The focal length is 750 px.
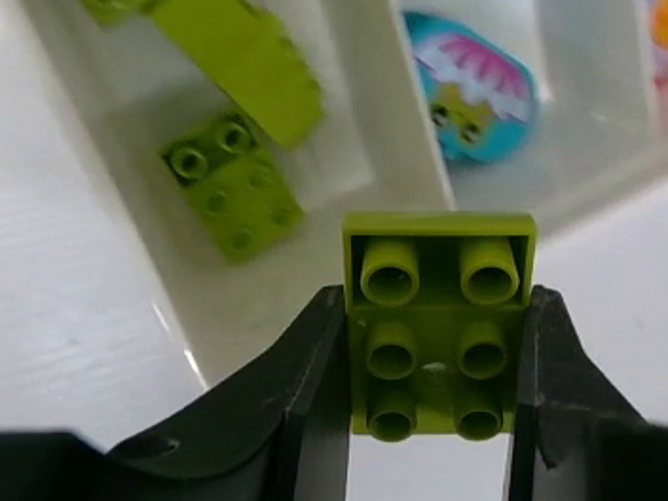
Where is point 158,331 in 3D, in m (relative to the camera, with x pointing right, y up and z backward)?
(-0.064, -0.030, -0.289)

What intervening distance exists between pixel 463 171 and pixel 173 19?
0.401ft

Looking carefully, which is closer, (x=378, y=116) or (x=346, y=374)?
(x=346, y=374)

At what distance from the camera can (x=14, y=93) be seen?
0.24 metres

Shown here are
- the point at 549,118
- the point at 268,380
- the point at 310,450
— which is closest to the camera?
the point at 310,450

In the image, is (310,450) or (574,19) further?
(574,19)

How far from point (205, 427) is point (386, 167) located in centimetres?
19.8

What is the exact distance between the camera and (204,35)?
0.20 meters

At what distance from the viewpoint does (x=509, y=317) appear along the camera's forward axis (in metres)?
0.12

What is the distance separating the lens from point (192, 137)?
0.815 feet

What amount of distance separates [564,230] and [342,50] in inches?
3.97

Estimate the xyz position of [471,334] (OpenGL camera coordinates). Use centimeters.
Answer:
(2.3, -1.4, -12.3)

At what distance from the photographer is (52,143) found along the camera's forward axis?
25.3 cm

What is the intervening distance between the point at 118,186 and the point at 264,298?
8.2 cm

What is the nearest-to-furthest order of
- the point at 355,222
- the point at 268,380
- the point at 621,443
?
the point at 621,443, the point at 268,380, the point at 355,222

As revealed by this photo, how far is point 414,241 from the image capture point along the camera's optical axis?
0.412ft

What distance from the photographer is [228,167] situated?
254mm

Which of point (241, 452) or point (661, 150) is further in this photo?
point (661, 150)

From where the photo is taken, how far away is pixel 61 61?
177 millimetres

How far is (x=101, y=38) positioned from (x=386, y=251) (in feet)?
0.52

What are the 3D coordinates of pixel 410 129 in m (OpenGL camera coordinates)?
(0.025, 0.038, -0.234)

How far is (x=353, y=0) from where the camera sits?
0.756ft

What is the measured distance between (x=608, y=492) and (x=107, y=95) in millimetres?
237
